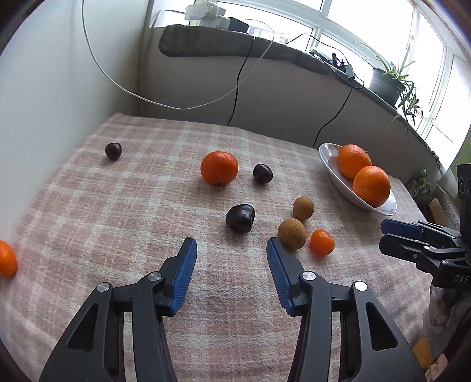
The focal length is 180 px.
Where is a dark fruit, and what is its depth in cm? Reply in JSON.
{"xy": [239, 218], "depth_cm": 15.6}
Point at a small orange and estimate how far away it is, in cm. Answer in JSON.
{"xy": [321, 243], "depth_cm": 15.7}
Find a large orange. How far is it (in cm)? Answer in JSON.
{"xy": [371, 184], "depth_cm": 19.6}
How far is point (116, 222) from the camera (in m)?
0.14
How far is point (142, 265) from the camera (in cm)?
12.0
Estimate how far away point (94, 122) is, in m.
0.23
